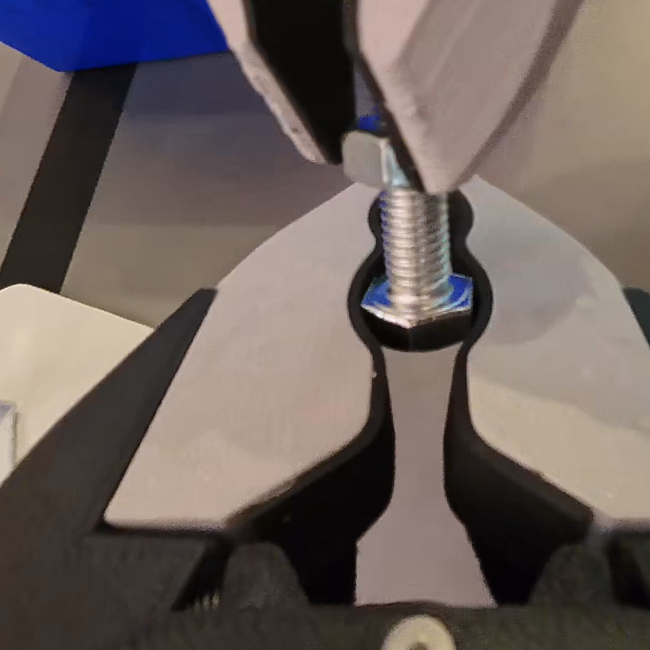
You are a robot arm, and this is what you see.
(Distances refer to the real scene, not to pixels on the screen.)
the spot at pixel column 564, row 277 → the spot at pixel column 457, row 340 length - 2 cm
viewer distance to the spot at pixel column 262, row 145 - 27 cm
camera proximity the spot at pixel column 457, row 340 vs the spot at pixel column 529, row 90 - The spot at pixel column 529, row 90
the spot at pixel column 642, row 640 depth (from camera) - 5 cm
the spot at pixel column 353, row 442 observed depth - 7 cm
